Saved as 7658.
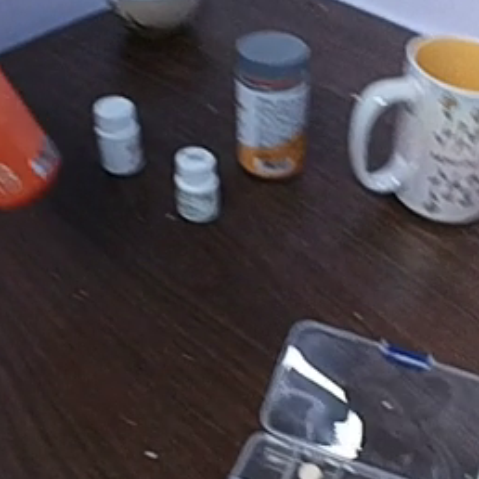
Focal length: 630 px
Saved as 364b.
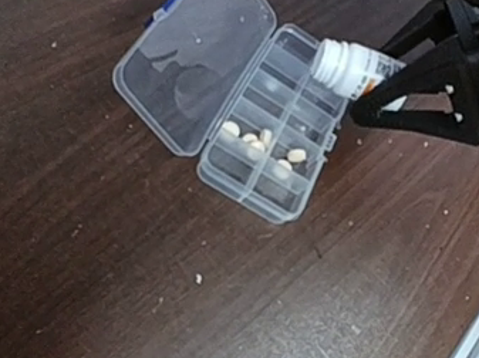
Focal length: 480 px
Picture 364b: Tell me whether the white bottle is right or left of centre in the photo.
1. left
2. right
2
